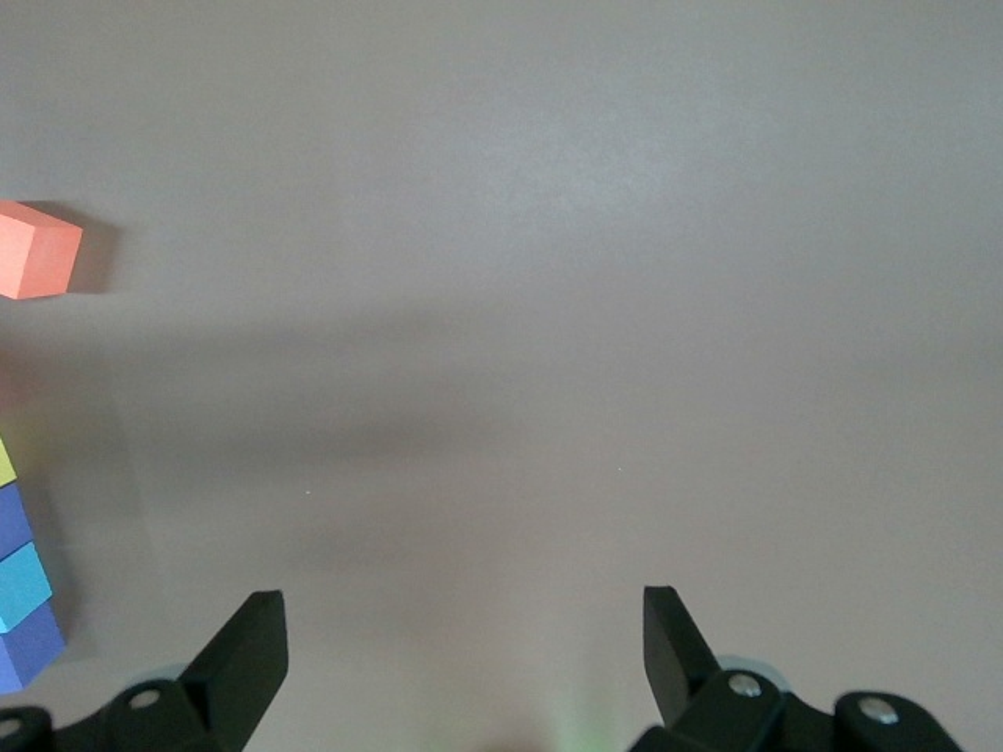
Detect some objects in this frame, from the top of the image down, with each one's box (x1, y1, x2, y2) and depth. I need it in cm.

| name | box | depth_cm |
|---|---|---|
| orange cube | [0, 201, 83, 299] | 48.2 |
| yellow cube | [0, 439, 16, 486] | 56.9 |
| blue cube | [0, 483, 33, 561] | 57.0 |

